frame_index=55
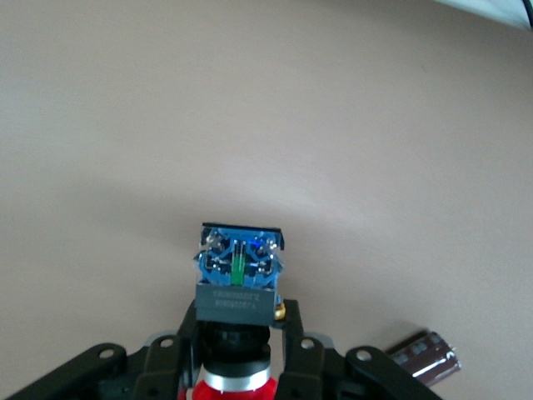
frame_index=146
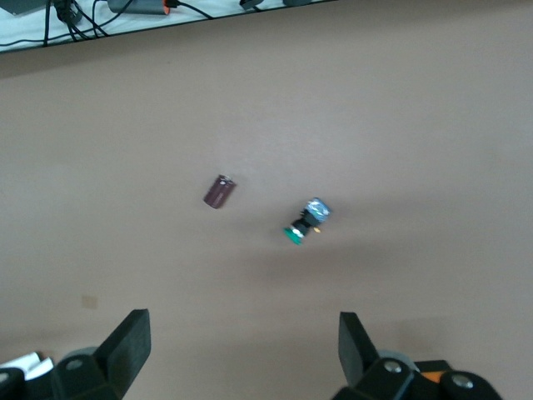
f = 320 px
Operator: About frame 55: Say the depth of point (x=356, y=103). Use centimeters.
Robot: 25.6
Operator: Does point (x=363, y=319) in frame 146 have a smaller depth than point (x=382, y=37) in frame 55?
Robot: no
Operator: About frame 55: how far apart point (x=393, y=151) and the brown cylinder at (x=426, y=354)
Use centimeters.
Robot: 15.1
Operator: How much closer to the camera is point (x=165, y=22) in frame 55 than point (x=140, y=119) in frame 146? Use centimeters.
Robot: 28.9
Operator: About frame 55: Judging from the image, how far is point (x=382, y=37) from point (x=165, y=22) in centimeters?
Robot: 17.6
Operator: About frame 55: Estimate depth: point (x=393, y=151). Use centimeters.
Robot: 25.4
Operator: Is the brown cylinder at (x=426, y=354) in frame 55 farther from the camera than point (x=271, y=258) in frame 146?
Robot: no
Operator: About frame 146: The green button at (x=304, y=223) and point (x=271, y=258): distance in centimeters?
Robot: 8.7
